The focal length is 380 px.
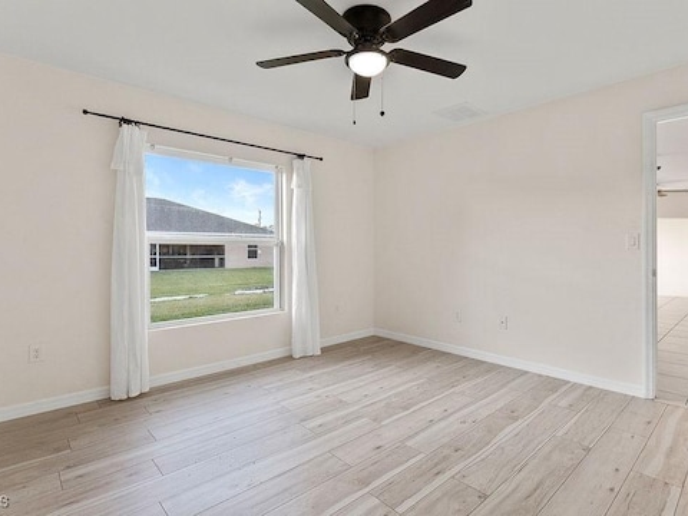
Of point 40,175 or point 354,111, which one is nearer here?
point 40,175

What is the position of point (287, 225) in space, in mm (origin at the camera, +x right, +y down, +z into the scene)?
(-589, -351, 4201)

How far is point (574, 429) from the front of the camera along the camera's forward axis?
2287 mm

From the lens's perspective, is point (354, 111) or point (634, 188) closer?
point (634, 188)

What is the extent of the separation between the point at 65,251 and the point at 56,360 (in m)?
0.81

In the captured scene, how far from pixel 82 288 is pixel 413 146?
11.5 feet

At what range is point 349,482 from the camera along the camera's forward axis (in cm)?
191

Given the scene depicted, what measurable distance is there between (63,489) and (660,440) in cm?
324

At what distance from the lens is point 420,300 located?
444 cm

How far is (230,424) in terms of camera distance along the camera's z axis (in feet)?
8.58

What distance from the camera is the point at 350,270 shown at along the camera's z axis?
4778 mm

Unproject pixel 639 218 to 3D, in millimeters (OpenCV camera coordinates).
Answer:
(2278, -303, 2675)

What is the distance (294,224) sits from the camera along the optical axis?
4101 mm

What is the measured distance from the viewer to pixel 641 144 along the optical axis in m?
2.66

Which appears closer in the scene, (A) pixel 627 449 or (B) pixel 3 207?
(A) pixel 627 449

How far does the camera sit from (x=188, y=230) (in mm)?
3638

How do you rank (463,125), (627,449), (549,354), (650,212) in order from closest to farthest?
(627,449)
(650,212)
(549,354)
(463,125)

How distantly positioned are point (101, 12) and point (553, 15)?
8.33ft

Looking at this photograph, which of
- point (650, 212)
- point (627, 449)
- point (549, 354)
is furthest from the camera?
point (549, 354)

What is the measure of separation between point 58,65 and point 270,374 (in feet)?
9.49

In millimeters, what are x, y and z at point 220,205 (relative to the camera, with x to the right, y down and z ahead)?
(-1188, -513, 3859)

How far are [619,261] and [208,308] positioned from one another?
12.0 ft

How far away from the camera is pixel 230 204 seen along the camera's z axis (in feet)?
12.9
